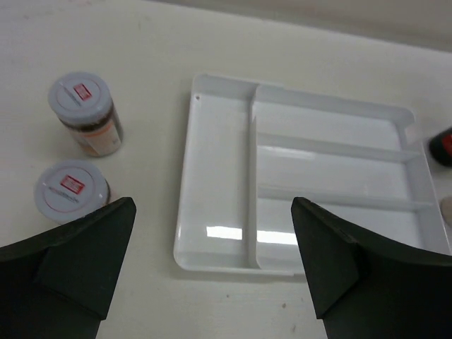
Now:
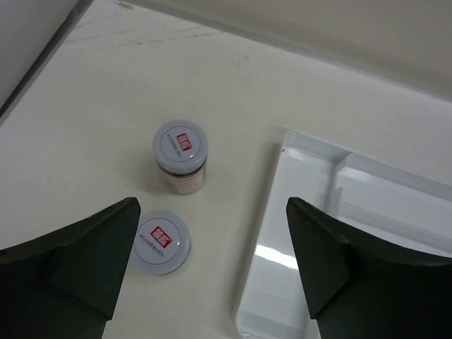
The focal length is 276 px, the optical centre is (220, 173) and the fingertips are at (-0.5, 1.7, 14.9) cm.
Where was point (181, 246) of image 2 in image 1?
[96, 189]
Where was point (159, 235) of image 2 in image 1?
[70, 183]
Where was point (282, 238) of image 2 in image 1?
[209, 178]
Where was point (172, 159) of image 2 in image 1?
[72, 110]
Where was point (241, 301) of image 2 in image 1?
[175, 241]
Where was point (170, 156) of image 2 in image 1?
[70, 107]
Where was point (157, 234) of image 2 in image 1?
[68, 183]
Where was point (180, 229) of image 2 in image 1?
[92, 173]
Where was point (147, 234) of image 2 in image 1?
[57, 184]
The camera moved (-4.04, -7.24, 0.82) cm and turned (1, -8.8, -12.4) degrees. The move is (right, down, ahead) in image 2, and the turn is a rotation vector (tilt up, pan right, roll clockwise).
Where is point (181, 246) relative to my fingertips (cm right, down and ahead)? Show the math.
Match in image 1: (96, 189)
Lens distortion: small
Without the rotation = (96, 189) rotated by (-1, 8.8, 12.4) degrees = (143, 172)
Shift in y = 172 - 246 = -74 px
Pixels from centre = 172 - 173 = -1 px
Depth = (focal length · move down - pixels from centre · move ahead) / shift = (276 · (-7.24) - (-1) · 0.82) / (-74) = (-1998.24 - (-0.82)) / (-74) = -1997.42 / (-74) = 27.0 cm
Right of the camera = (x - centre x) · depth / focal length = (181 - 220) · 27.0 / 276 = -3.8 cm
Down from the camera = (y - centre y) · depth / focal length = (246 - 173) · 27.0 / 276 = 7.1 cm
Offset = (right, down, depth) - fingertips = (-3.8, 7.1, 27.0) - (-0.5, 1.7, 14.9) = (-3.3, 5.4, 12.1) cm
Is that point where the fingertips would close? no
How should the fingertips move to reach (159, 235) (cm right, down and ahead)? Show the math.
Match in image 1: (70, 183)
Lens distortion: small
Without the rotation = (70, 183) rotated by (-1, 8.8, 12.4) degrees = (122, 161)
Shift in y = 161 - 235 = -74 px
Pixels from centre = 161 - 173 = -12 px
Depth = (focal length · move down - pixels from centre · move ahead) / shift = (276 · (-7.24) - (-12) · 0.82) / (-74) = (-1998.24 - (-9.84)) / (-74) = -1988.4 / (-74) = 26.9 cm
Right of the camera = (x - centre x) · depth / focal length = (159 - 220) · 26.9 / 276 = -5.9 cm
Down from the camera = (y - centre y) · depth / focal length = (235 - 173) · 26.9 / 276 = 6.0 cm
Offset = (right, down, depth) - fingertips = (-5.9, 6.0, 26.9) - (-0.5, 1.7, 14.9) = (-5.4, 4.3, 12.0) cm
Is that point where the fingertips would close? no
